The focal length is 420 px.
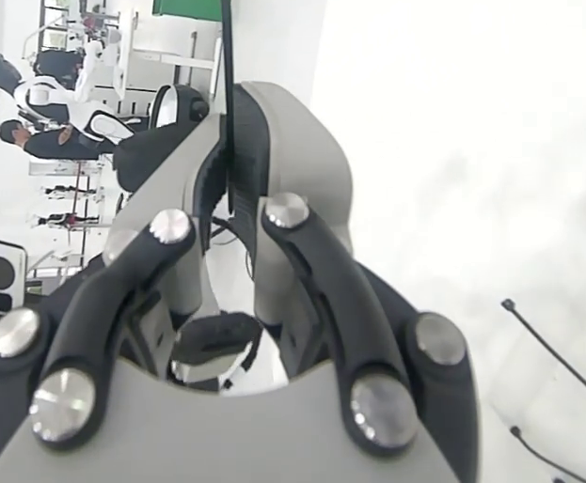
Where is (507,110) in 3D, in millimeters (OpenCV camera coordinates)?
(133, -84, 273)

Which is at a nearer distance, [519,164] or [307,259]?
[307,259]

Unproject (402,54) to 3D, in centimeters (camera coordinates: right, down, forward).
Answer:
(9.3, -15.6, 34.0)

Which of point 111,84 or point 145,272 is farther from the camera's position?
point 111,84

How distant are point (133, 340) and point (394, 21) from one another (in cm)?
35.3

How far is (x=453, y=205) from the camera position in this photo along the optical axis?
1.047 ft

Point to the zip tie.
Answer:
(225, 39)

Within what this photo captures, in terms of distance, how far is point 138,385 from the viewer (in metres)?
0.068

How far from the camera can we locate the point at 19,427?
0.216ft

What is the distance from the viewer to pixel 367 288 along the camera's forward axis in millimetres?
81

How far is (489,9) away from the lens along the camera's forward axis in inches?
10.53

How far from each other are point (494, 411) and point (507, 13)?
24.4 centimetres

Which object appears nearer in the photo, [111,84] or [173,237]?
[173,237]

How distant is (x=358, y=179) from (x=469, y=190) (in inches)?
4.69

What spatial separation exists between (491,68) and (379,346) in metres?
0.266

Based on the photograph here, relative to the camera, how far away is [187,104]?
8.536ft

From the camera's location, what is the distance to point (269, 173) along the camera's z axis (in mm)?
98

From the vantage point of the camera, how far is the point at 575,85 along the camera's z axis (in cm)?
23.8
